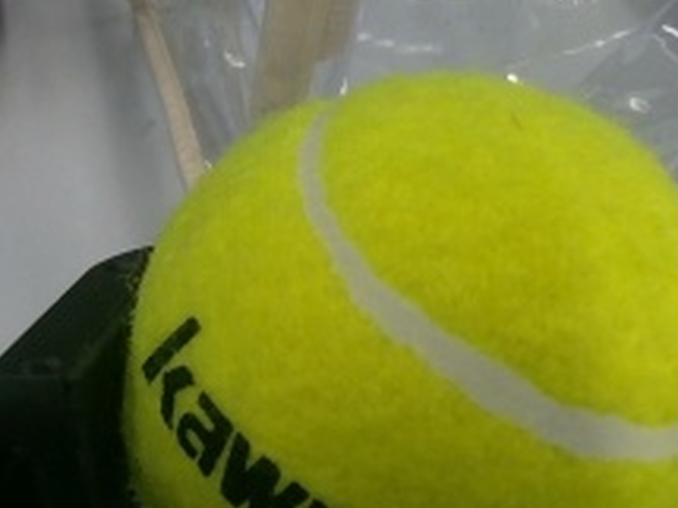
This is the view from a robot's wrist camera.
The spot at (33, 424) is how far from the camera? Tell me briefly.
Its depth is about 7.2 cm.
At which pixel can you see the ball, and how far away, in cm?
(439, 383), 5.4 cm
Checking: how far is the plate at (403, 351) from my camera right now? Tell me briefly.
I'd need a view that shows the plate, and this one doesn't.
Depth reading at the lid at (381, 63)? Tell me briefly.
I can't see the lid here.
